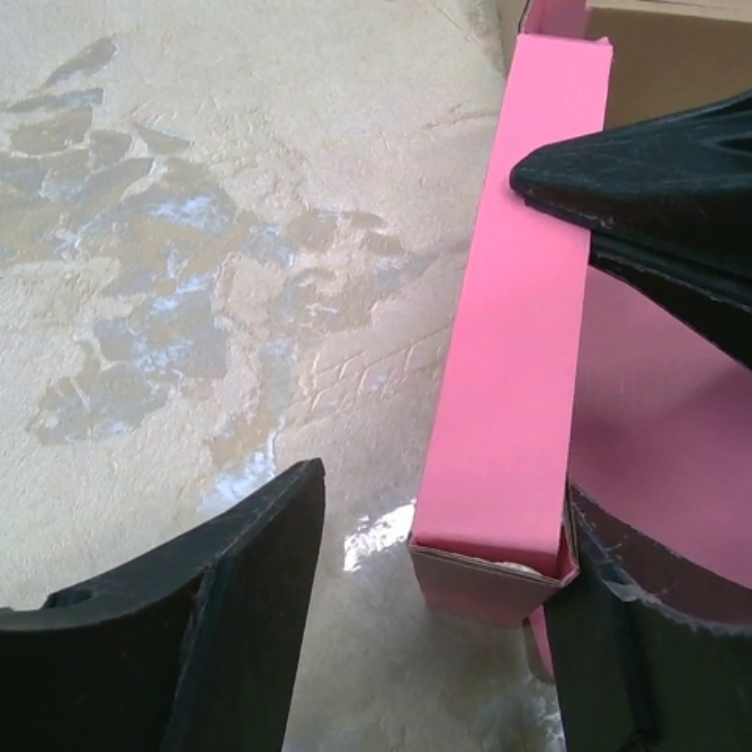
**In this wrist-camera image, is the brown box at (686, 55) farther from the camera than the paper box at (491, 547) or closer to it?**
Farther.

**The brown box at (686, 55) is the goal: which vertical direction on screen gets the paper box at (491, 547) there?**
Up.

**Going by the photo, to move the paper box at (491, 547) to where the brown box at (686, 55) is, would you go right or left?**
Right.

